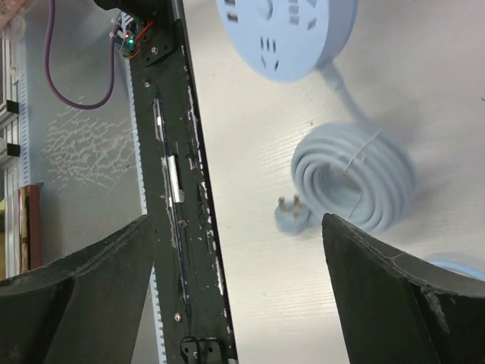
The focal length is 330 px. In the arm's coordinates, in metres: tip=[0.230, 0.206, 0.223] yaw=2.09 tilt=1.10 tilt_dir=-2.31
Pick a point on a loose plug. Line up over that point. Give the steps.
Loose plug: pixel (291, 220)
Going straight down, the gripper lands at: (351, 222)
Error right in the image ≈ -0.065 m
Error up in the image ≈ 0.003 m
Image right, in the arm's axes = (cos(yaw), sin(yaw)) = (cos(2.09), sin(2.09)) = (-0.496, 0.868)
Image up, in the arm's axes = (-sin(yaw), cos(yaw)) = (-0.868, -0.496)
Move = error right × image right + error up × image up = -0.065 × (-0.496, 0.868) + 0.003 × (-0.868, -0.496) = (0.030, -0.058) m
New position = tip + move = (0.230, 0.206) + (0.030, -0.058) = (0.260, 0.148) m
Length of the move = √(0.030² + (-0.058)²) = 0.065 m
Already lined up (within 0.02 m)? 0.065 ≥ 0.02, so no
